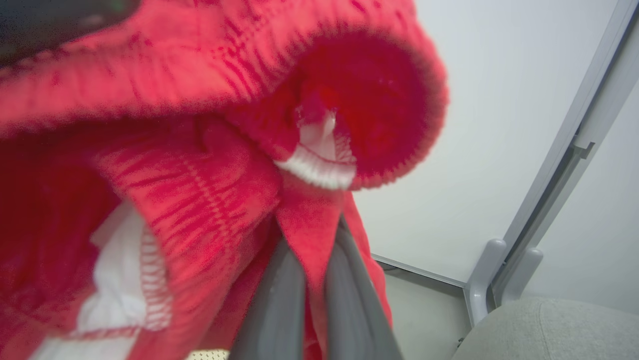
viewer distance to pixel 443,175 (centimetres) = 55.9
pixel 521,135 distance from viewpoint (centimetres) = 47.2
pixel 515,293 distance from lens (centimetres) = 59.9
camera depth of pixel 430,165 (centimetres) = 55.7
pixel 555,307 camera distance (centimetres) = 30.3
